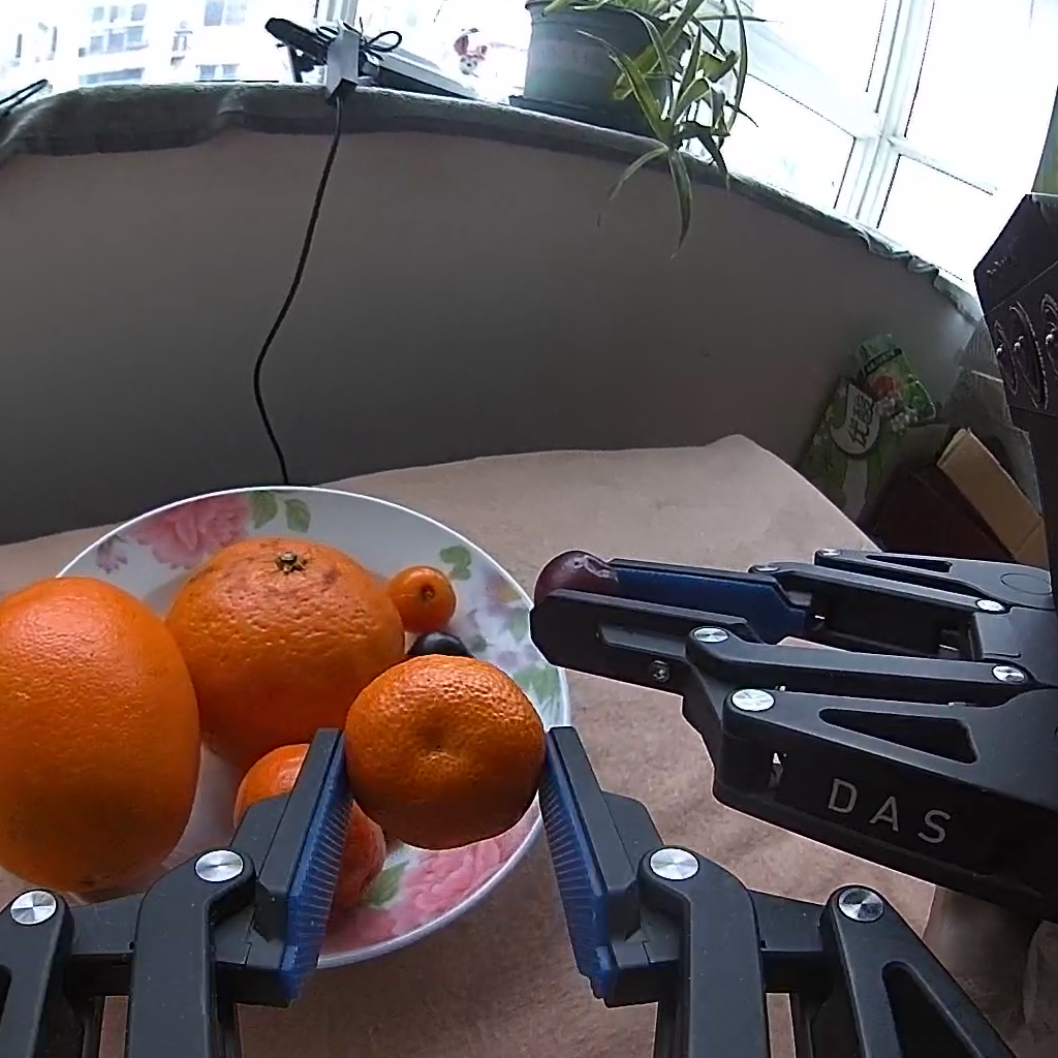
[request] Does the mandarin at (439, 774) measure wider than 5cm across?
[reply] No.
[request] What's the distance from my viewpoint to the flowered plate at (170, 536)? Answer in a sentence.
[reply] The flowered plate at (170, 536) sits about 22.4cm away.
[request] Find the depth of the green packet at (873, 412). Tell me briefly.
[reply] 63.5cm from the camera.
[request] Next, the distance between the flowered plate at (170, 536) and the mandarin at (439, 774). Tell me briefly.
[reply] Around 16.8cm.
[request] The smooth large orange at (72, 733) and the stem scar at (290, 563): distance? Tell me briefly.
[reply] Around 8.1cm.
